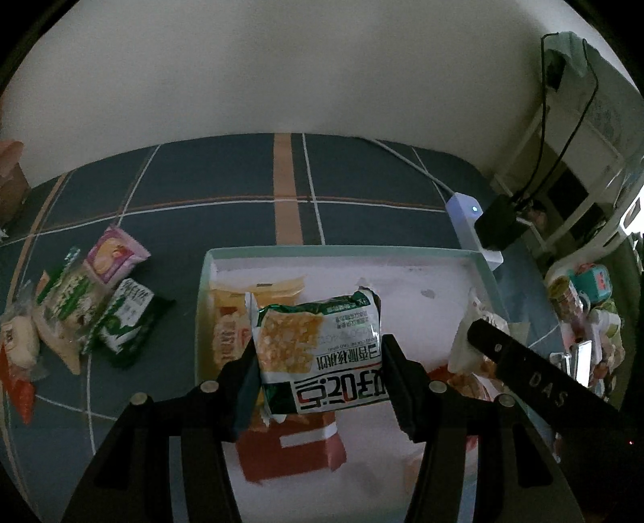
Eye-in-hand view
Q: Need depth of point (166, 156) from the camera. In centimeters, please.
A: 27.2 cm
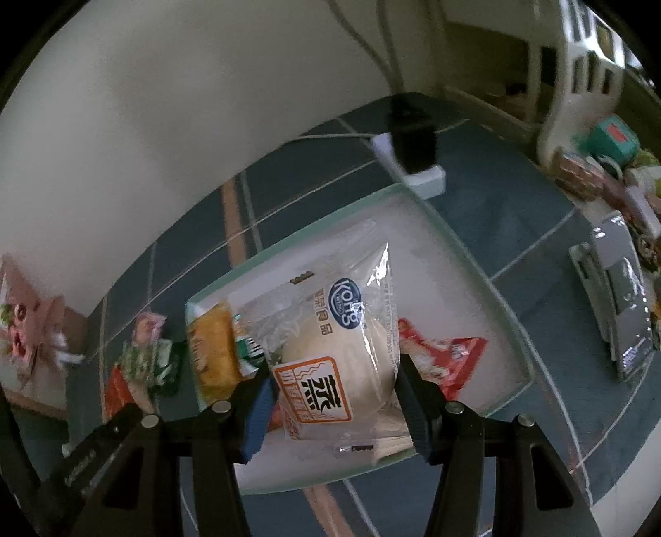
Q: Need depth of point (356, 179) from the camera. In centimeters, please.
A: 30.5 cm
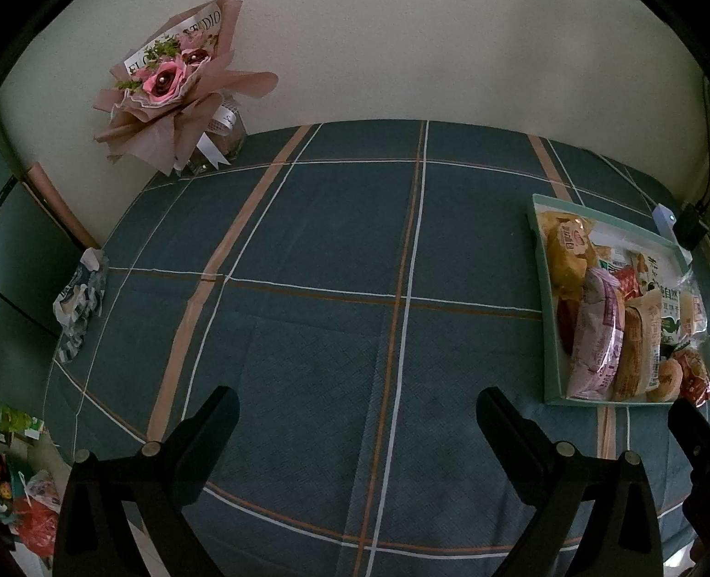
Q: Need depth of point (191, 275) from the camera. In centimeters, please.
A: 31.4 cm
